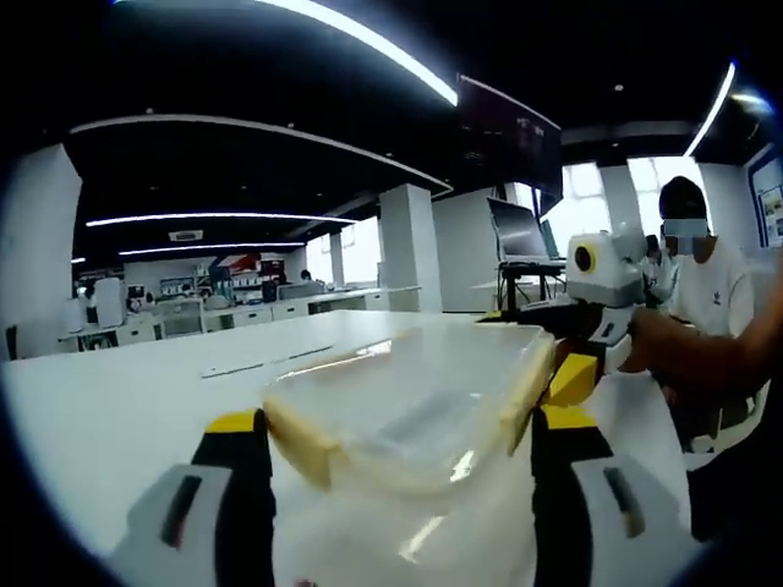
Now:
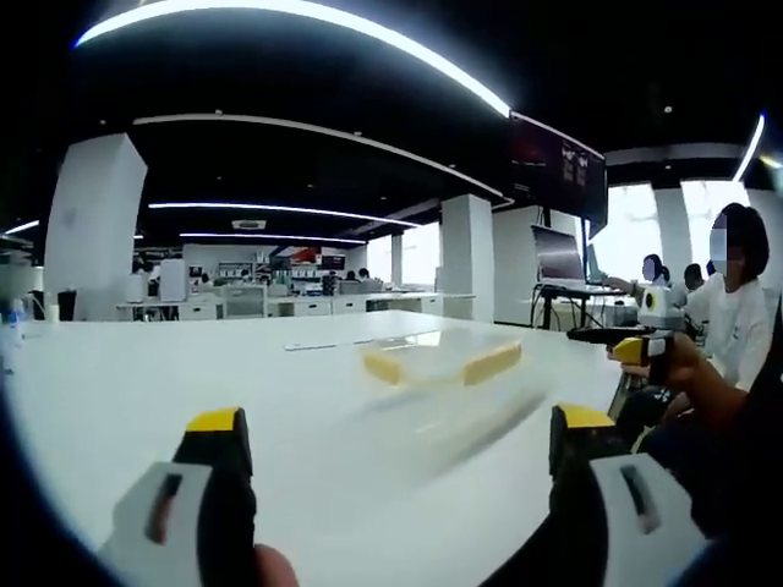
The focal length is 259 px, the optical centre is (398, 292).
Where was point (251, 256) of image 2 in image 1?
[191, 269]
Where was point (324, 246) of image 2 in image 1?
[263, 252]
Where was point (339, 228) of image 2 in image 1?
[277, 231]
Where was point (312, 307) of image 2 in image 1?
[252, 316]
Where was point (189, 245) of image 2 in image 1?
[129, 264]
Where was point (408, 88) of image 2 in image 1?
[344, 75]
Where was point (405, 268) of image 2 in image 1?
[346, 267]
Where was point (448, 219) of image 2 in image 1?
[387, 212]
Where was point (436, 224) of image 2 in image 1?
[374, 218]
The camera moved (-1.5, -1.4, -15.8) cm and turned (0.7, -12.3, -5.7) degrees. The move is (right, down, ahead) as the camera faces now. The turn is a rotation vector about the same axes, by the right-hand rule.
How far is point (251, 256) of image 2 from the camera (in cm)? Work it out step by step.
In image 1: (191, 269)
Lens distortion: too large to triangulate
Depth by eye: about 575.4 cm
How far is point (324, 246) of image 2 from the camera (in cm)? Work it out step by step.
In image 1: (263, 252)
Lens distortion: too large to triangulate
Depth by eye: about 605.4 cm
